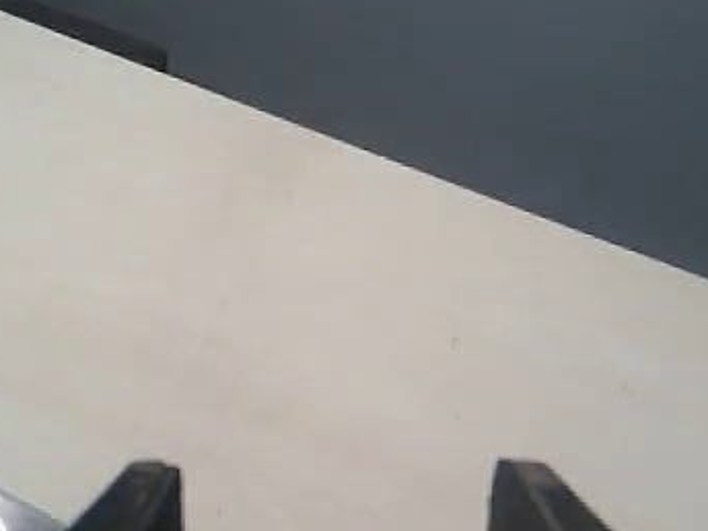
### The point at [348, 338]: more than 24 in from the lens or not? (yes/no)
No.

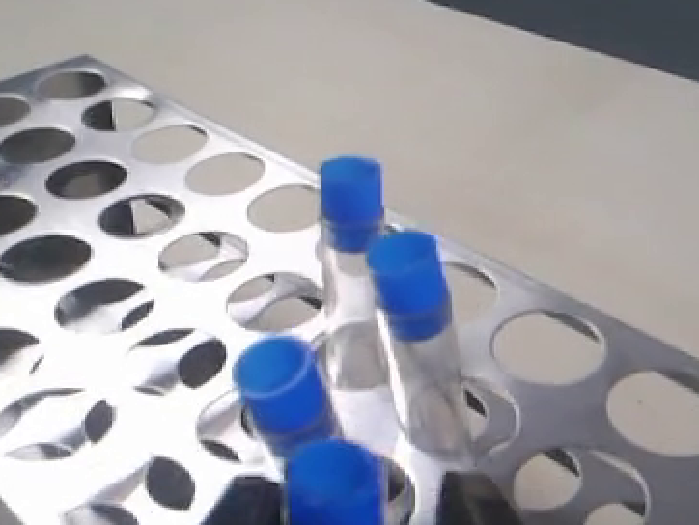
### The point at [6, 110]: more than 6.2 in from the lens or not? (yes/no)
Yes.

